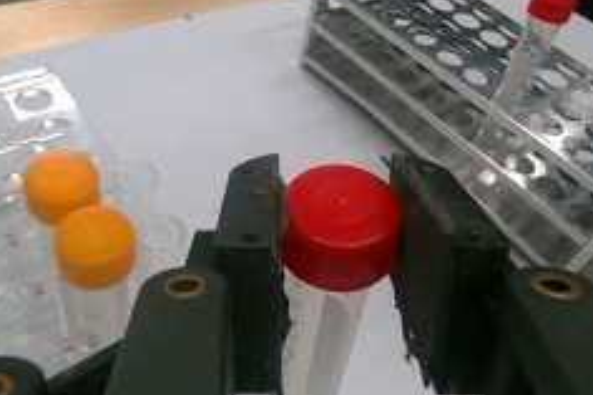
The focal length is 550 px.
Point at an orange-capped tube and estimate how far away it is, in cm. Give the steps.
Location: (96, 230)
Opposite edges: (64, 279), (126, 279)
Size in pixels = 126 - 64 = 62 px
Physical size ≈ 1.6 cm
Distance from the camera = focal length * physical size / size in pixels = 550 * 1.6 / 62 = 14.2 cm
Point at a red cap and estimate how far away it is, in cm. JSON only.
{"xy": [342, 212], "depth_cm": 9.9}
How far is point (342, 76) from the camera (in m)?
0.398
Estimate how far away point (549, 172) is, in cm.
30.7
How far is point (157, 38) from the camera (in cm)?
42.3
